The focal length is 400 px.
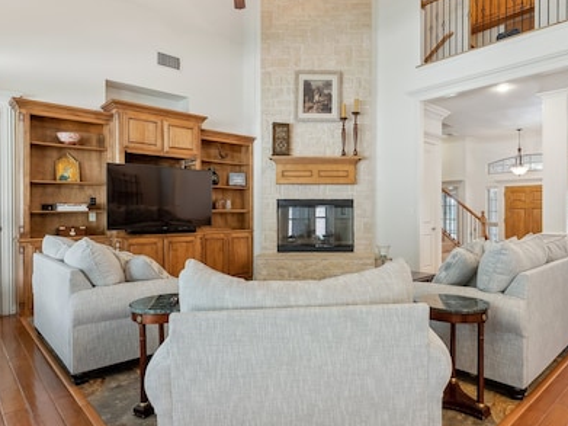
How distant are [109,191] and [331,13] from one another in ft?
14.6

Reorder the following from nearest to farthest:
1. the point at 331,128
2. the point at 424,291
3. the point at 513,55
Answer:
1. the point at 424,291
2. the point at 513,55
3. the point at 331,128

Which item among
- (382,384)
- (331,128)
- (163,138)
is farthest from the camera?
(331,128)

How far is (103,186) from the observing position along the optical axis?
5.43 meters

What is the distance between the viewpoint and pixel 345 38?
652cm

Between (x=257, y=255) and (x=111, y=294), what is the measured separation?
369cm

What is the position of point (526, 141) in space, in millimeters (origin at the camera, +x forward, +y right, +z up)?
(8221, 5271, 1544)

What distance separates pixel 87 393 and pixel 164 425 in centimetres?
142

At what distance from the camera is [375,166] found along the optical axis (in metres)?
6.47

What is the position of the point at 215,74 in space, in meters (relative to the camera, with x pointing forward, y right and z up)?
(6.73, -1.09, 2.28)

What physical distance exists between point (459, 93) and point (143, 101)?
454 cm

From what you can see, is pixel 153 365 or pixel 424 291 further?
pixel 424 291

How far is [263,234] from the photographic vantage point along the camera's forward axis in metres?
6.69

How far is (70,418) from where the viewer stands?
2.40 meters

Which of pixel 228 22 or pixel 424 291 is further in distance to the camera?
pixel 228 22

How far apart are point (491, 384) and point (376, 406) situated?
1486 mm

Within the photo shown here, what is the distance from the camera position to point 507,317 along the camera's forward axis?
94.6 inches

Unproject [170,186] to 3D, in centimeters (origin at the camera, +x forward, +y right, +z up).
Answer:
(566, -151, 36)

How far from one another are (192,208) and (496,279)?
4312 mm

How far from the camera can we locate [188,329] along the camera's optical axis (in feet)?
5.00

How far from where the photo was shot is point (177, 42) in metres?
6.27

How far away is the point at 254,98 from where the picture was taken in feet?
22.5

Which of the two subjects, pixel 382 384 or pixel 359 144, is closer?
pixel 382 384
